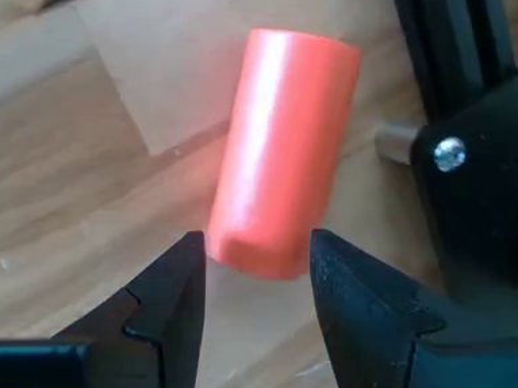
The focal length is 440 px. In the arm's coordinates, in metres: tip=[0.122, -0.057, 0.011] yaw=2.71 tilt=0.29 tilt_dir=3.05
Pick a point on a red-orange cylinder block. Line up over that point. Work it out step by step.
Red-orange cylinder block: pixel (280, 152)
Going straight down, the gripper lands at: (255, 239)
Offset right in the picture ≈ 0.006 m
Offset up in the picture ≈ 0.023 m
Picture right, in the arm's axes = (cos(yaw), sin(yaw)) = (cos(2.71), sin(2.71)) = (-0.908, 0.418)
Picture up, in the arm's axes = (-sin(yaw), cos(yaw)) = (-0.418, -0.908)
Move = offset right * picture right + offset up * picture up = 0.006 * (-0.908, 0.418) + 0.023 * (-0.418, -0.908) = (-0.015, -0.018) m
Target = tip + move = (0.122, -0.057) + (-0.015, -0.018) = (0.107, -0.075) m
Distance to move = sqrt((-0.015)^2 + (-0.018)^2) = 0.023 m
Lined up already (within 0.02 m)? 0.023 >= 0.02, so no
